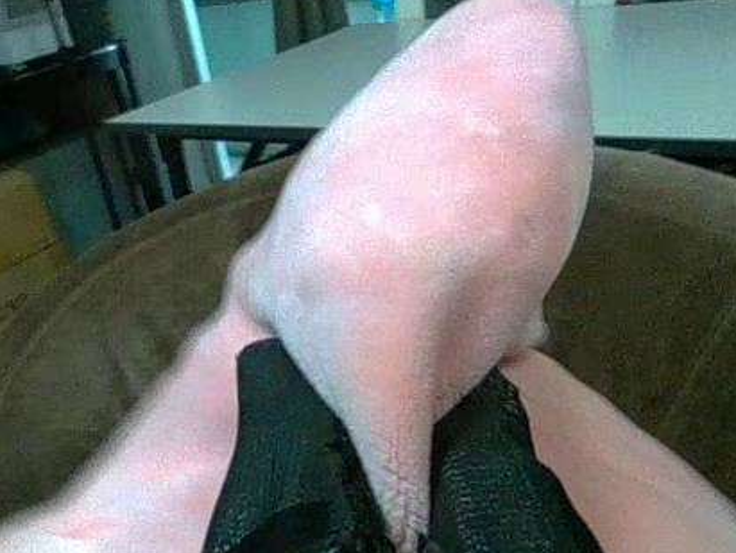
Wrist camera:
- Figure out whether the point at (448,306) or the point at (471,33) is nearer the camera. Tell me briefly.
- The point at (448,306) is nearer.
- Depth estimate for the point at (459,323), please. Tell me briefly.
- Its depth is about 71 millimetres.
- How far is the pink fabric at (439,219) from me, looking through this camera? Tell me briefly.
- 75 millimetres, roughly.
